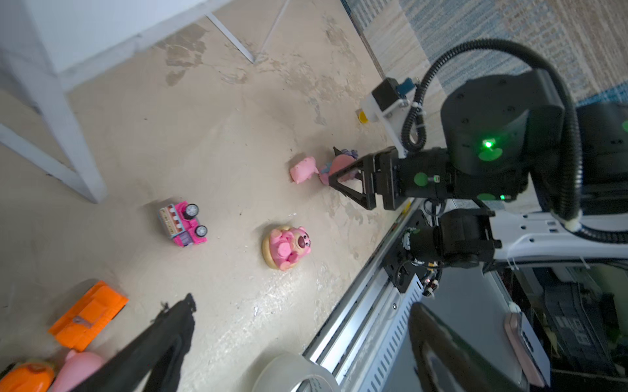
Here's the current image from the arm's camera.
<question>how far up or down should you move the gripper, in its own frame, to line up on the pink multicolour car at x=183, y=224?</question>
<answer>down 4.4 cm</answer>
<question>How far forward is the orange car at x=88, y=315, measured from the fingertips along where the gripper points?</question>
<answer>4.9 cm</answer>
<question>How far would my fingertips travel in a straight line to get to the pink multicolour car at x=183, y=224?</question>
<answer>17.9 cm</answer>
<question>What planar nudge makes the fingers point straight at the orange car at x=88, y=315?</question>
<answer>left 16.0 cm, down 6.8 cm</answer>
